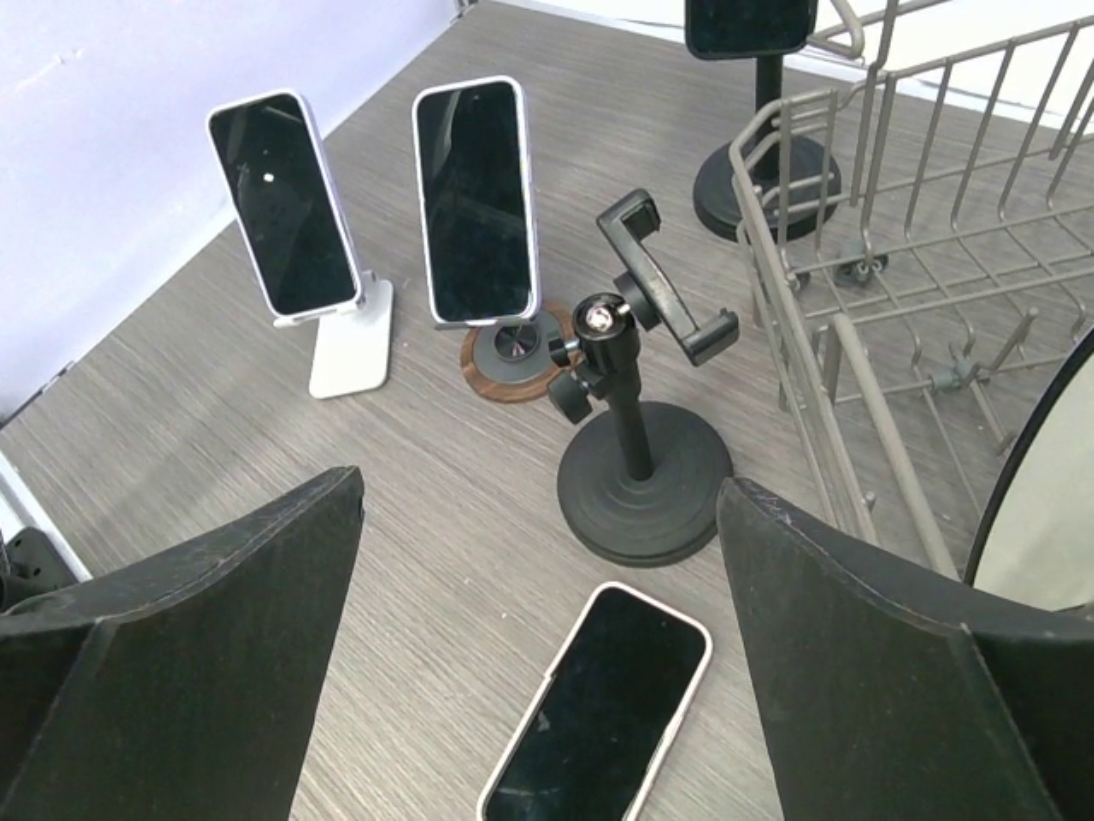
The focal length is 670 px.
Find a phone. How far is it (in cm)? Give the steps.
Location: (587, 751)
Edges: (537, 693), (662, 760)
Size in the image = sqrt((662 - 537)^2 + (760 - 693)^2) = 142 px
Actual size ≈ 7.5 cm
Distance from the camera = focal length * actual size / size in the image = 670 * 7.5 / 142 = 35.4 cm
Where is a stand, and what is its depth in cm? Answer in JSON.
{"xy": [711, 195], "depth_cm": 52.7}
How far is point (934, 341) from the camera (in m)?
0.433
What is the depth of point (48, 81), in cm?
57.6
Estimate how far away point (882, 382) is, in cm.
43.0
